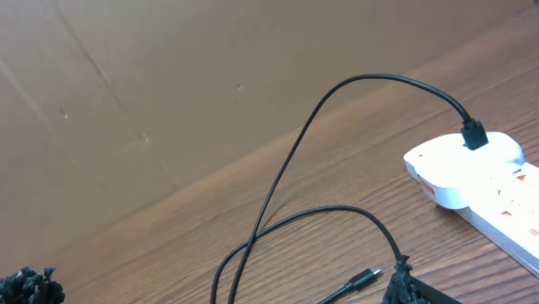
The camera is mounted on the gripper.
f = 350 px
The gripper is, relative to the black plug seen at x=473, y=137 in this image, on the left.
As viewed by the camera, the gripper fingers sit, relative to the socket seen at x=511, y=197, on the left.
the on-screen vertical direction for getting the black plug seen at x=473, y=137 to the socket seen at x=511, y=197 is down
